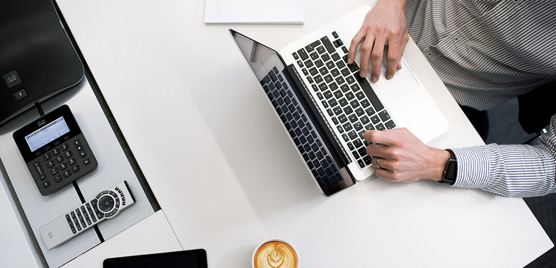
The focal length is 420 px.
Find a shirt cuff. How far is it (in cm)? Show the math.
Position in the image: (471, 167)
Edge pixels: (470, 147), (473, 187)
Size in the image = √((473 − 470)² + (187 − 147)²) = 40 px
Actual size ≈ 8.1 cm
Depth = focal length × actual size ÷ size in the image = 420 × 8.1 ÷ 40 = 85.0 cm
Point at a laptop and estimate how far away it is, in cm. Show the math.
Position in the image: (338, 101)
Edge pixels: (229, 31), (428, 141)
Size in the image = √((428 − 229)² + (141 − 31)²) = 227 px
Actual size ≈ 46.2 cm
Depth = focal length × actual size ÷ size in the image = 420 × 46.2 ÷ 227 = 85.5 cm
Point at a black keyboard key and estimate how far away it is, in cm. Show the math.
Position in the image: (370, 94)
Edge pixels: (358, 76), (381, 109)
Size in the image = √((381 − 358)² + (109 − 76)²) = 40 px
Actual size ≈ 8.3 cm
Depth = focal length × actual size ÷ size in the image = 420 × 8.3 ÷ 40 = 87.2 cm
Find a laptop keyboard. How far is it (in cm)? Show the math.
Position in the image: (342, 95)
Edge pixels: (314, 41), (370, 164)
Size in the image = √((370 − 314)² + (164 − 41)²) = 135 px
Actual size ≈ 27.6 cm
Depth = focal length × actual size ÷ size in the image = 420 × 27.6 ÷ 135 = 85.9 cm
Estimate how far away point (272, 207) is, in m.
0.870
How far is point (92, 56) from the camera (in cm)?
95.1
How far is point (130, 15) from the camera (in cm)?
97.4
